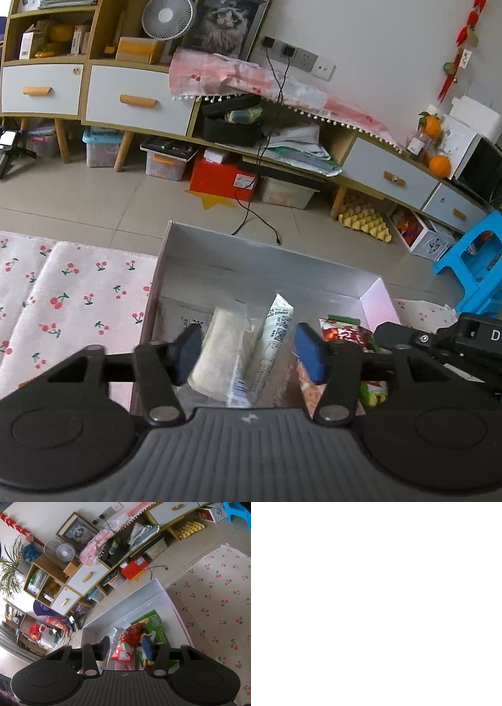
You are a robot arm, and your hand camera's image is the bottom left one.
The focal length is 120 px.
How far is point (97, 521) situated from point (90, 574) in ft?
1.678

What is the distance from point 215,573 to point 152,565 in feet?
2.533

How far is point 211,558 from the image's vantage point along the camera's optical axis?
19.9cm

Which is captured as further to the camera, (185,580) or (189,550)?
(189,550)

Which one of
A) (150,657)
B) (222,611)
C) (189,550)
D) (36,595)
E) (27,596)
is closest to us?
(150,657)

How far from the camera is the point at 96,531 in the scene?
0.882 m

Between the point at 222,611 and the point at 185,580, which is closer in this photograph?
the point at 222,611

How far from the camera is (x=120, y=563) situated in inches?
37.25

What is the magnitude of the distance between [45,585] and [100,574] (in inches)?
25.34

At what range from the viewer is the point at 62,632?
1.503m

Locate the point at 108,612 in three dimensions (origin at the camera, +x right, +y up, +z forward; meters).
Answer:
(-0.044, -0.005, 0.295)

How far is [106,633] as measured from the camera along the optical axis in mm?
316

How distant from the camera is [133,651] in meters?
0.180

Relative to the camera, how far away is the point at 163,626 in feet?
0.721

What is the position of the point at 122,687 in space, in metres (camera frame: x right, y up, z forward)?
(-0.002, -0.036, 0.046)

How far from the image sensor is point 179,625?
198mm

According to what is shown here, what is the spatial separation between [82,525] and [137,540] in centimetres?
54.6

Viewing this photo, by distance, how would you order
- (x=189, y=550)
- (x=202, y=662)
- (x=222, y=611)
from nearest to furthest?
1. (x=202, y=662)
2. (x=222, y=611)
3. (x=189, y=550)

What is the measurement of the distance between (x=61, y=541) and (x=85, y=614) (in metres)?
0.851

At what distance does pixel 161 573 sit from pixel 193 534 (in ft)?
1.702

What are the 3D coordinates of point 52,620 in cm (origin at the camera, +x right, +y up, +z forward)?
(-94.4, -13.5, 128.2)

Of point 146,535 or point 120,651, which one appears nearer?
point 120,651

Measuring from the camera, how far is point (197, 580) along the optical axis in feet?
0.695
